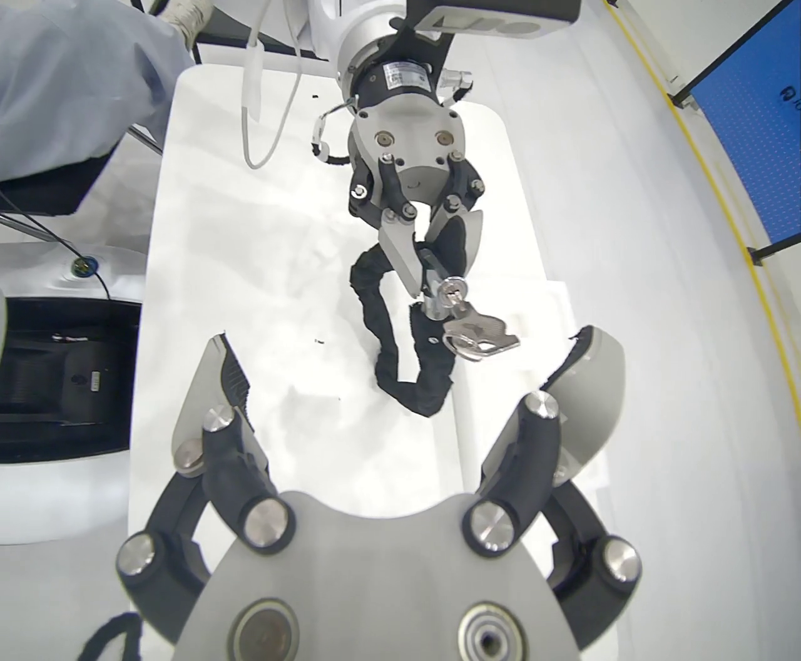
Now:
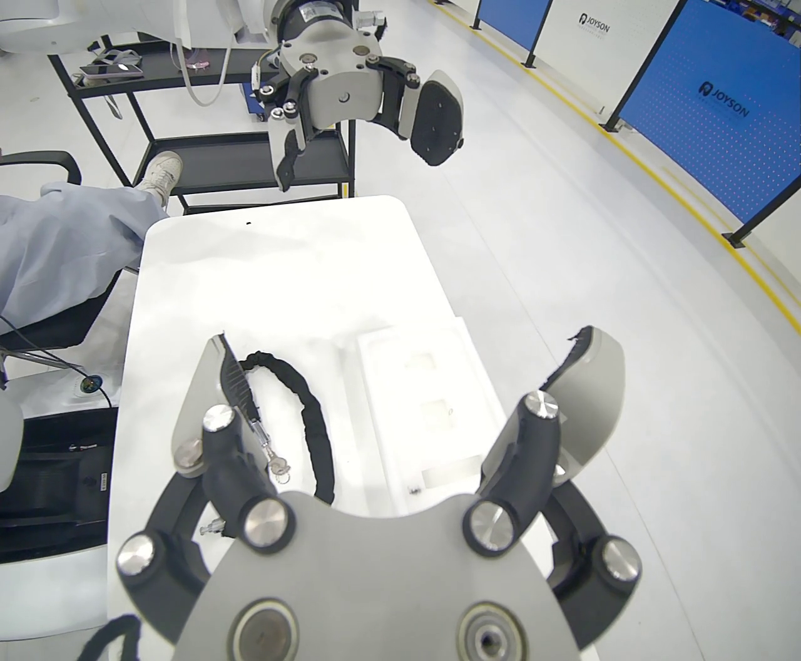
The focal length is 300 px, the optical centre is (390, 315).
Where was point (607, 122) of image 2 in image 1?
[676, 94]
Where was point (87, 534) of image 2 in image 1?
[75, 438]
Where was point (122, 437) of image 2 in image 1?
[148, 356]
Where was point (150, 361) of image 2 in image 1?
[184, 258]
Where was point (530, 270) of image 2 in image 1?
[568, 236]
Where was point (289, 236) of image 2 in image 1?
hidden
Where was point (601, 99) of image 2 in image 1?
[676, 67]
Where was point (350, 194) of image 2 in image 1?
hidden
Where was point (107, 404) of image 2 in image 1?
[105, 295]
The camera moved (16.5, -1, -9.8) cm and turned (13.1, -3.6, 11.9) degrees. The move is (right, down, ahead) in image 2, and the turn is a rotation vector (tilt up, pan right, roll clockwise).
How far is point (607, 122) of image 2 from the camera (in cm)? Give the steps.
Match in image 1: (676, 94)
Lens distortion: too large to triangulate
Depth by eye ~ 263.2 cm
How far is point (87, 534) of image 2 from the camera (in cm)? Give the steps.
Match in image 1: (75, 438)
Lens distortion: too large to triangulate
Depth by eye ~ 60.2 cm
